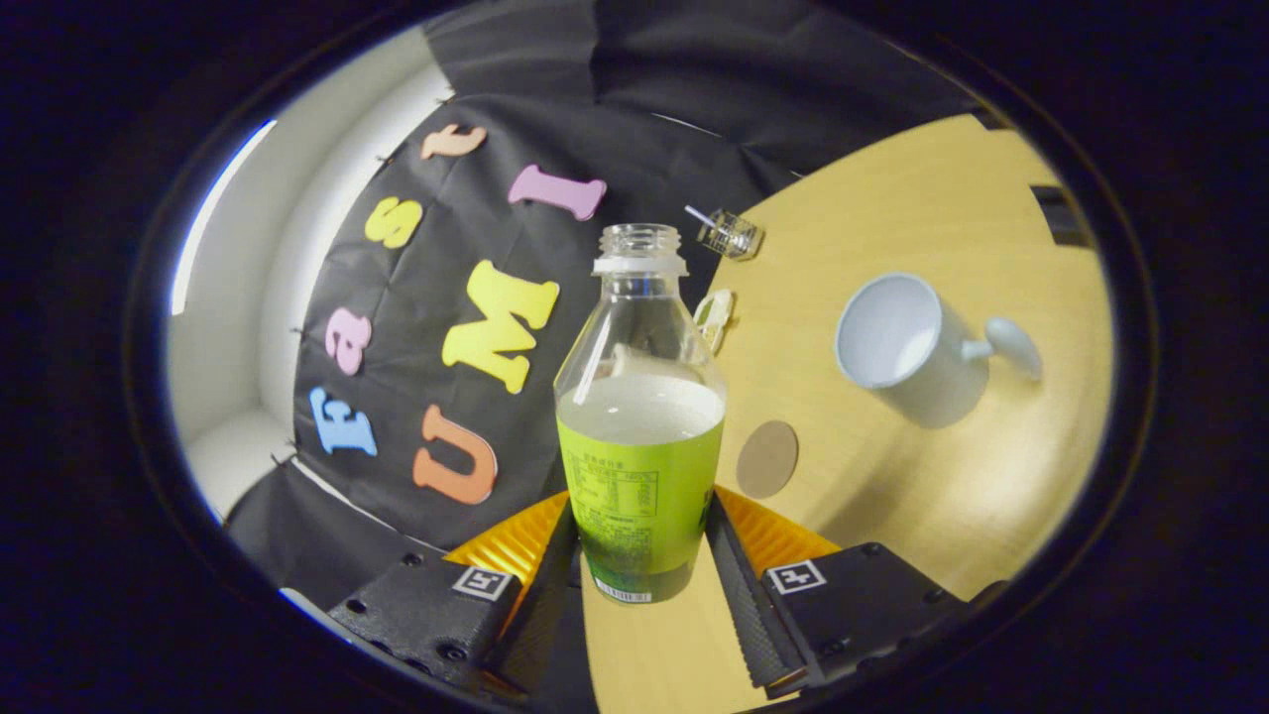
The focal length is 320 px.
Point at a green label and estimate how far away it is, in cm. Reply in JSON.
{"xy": [640, 487], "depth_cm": 9.5}
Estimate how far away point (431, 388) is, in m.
0.80
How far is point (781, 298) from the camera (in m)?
0.47
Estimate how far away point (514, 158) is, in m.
0.74
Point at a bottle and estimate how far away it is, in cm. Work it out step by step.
Pixel: (640, 393)
Endpoints: (556, 413), (724, 413)
Size in the image = 724 − 556 = 168 px
Physical size ≈ 5.5 cm
Distance = focal length × physical size / size in the image = 320 × 5.5 / 168 = 10.5 cm
